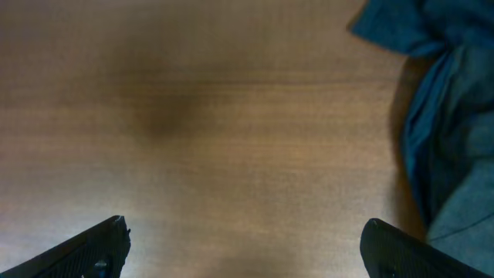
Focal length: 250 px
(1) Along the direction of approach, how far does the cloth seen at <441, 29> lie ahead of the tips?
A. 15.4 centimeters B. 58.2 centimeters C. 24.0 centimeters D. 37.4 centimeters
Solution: C
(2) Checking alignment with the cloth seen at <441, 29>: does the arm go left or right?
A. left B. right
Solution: B
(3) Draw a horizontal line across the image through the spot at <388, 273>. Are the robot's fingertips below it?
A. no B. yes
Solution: A
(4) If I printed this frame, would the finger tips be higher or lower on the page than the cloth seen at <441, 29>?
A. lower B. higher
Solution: A
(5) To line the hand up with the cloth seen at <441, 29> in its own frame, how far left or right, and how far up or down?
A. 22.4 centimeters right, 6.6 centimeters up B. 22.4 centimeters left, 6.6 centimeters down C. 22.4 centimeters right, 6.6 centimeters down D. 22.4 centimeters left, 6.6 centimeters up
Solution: A
